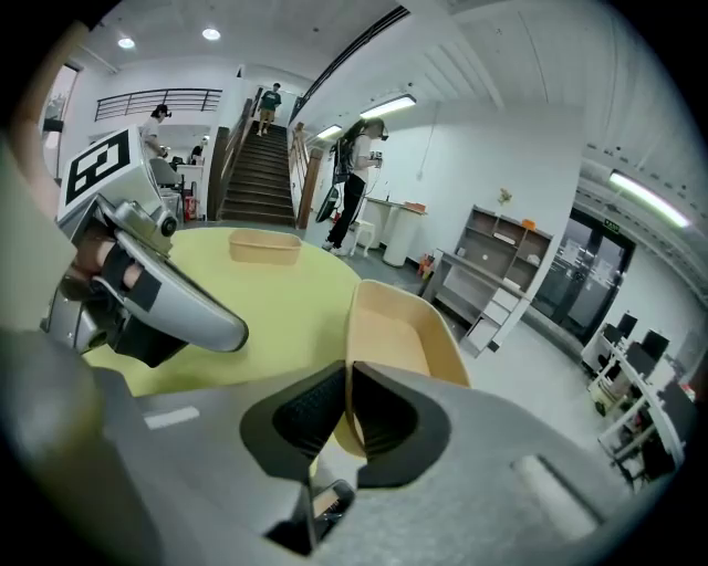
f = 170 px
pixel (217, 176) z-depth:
162 cm
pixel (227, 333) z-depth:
8 cm
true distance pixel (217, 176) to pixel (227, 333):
264 cm
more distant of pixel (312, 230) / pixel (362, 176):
Pixel (312, 230)
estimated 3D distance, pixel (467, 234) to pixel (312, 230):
220 cm
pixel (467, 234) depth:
160 cm
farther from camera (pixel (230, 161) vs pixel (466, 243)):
Pixel (230, 161)
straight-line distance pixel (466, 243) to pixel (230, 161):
394 cm
